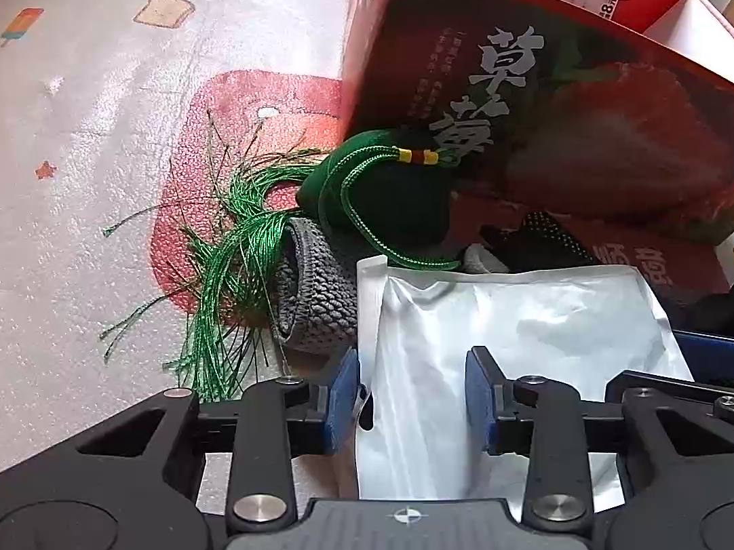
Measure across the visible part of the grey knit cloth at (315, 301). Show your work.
Real span ≈ 4.6 cm
Opposite edges: (306, 351), (328, 241)
Apparent span = √((328 - 306)² + (351 - 241)²) = 112 px
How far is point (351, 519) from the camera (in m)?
0.06
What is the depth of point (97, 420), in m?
0.16
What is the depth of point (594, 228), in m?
0.32
